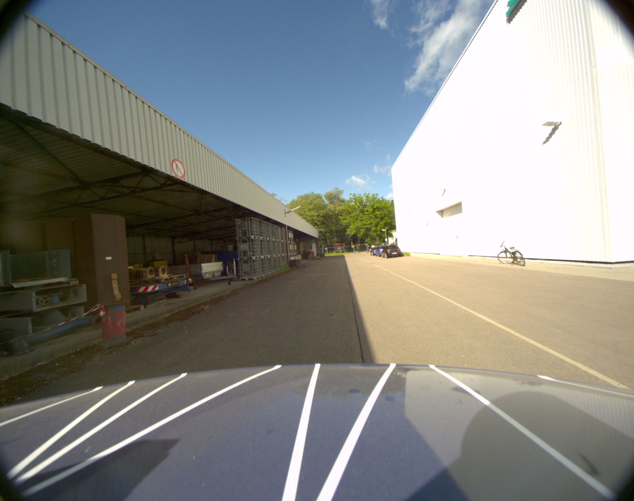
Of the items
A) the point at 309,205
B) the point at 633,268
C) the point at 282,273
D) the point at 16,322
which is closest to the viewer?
the point at 16,322

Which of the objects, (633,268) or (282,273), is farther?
(282,273)

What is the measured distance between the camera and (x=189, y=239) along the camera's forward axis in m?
25.1

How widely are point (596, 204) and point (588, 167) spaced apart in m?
1.43

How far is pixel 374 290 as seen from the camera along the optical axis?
27.2 feet

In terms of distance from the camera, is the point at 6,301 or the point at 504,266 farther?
the point at 504,266

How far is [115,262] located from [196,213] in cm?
1263

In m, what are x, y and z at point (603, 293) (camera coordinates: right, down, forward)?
(7.09, 1.01, 5.53)

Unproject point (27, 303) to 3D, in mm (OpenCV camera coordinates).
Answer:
(-5446, 953, 4170)

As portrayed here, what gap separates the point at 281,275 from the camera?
1522 centimetres

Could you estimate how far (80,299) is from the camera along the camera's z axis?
5008 mm

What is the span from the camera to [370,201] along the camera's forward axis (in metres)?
54.5

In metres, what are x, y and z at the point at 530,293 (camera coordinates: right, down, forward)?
(5.91, 1.13, 6.19)

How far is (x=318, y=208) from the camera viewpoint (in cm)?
6181

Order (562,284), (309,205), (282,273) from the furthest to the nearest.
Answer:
1. (309,205)
2. (282,273)
3. (562,284)

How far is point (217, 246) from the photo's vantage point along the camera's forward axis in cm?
3420

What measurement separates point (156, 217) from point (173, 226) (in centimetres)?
122

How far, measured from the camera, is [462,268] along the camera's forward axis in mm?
11827

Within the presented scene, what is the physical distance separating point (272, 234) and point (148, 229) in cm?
1199

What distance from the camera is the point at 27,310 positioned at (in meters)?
4.17

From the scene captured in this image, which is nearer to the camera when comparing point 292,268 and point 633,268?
point 633,268

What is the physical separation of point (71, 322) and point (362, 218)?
5278cm

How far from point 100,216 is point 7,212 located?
419 centimetres
